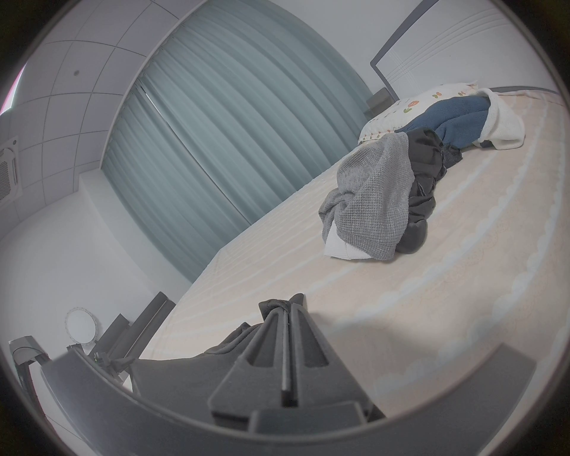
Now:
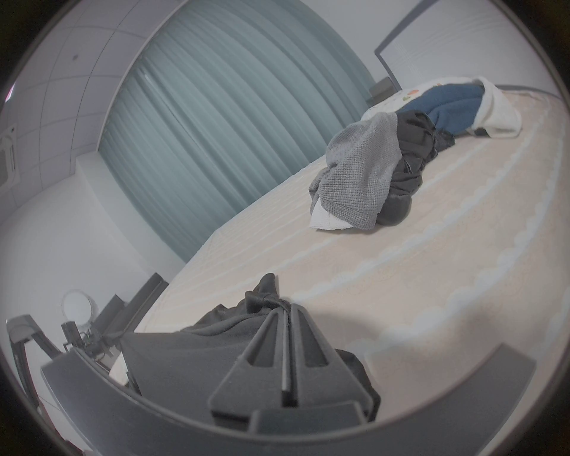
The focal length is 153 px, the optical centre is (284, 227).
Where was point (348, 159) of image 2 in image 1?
[366, 189]
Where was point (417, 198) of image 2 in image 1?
[432, 222]
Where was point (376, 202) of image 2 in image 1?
[396, 234]
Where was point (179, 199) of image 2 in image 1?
[183, 218]
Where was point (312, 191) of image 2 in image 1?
[322, 213]
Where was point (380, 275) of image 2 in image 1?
[404, 308]
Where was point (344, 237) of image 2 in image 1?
[362, 266]
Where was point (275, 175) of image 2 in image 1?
[278, 191]
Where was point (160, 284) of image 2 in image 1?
[165, 304]
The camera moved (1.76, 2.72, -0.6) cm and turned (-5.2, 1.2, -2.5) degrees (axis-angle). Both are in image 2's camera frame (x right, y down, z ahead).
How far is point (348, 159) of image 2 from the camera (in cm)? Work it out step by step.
In image 1: (366, 189)
Lens distortion: too large to triangulate
Estimated depth ~ 16.7 cm
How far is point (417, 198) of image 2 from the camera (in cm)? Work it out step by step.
In image 1: (432, 222)
Lens distortion: too large to triangulate
Estimated depth ~ 16.9 cm
